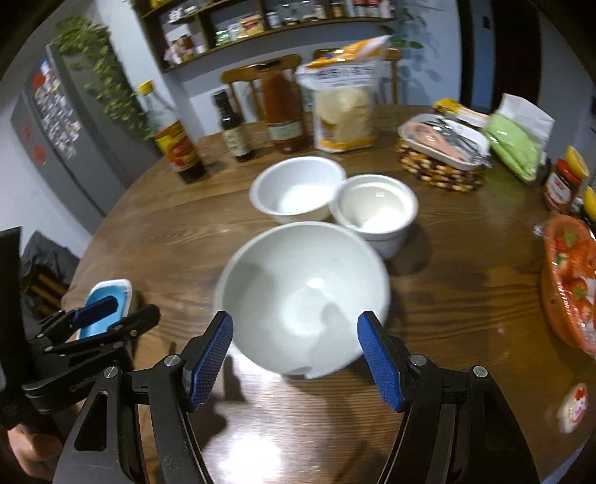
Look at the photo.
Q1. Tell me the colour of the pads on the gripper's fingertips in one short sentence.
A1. The fingertip pads are blue.

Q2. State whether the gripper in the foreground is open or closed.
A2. It is open.

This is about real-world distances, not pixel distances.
Q3. How far would I have to move to get from the point at (463,224) to the point at (317,350) in a straight line? Round it.
A3. The distance is about 0.25 metres.

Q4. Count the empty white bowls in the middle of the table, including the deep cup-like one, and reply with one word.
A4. Three

Q5. Estimate how far from the lens the spot @ (447,298) is. Round it.
A5. Estimated at 0.20 metres.

Q6. Please compare the point at (317,350) and the point at (463,224) and say which is nearer to the camera.
A6. Should be the point at (317,350).

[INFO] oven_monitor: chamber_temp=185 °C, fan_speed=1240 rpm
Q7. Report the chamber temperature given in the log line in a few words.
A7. 185 °C

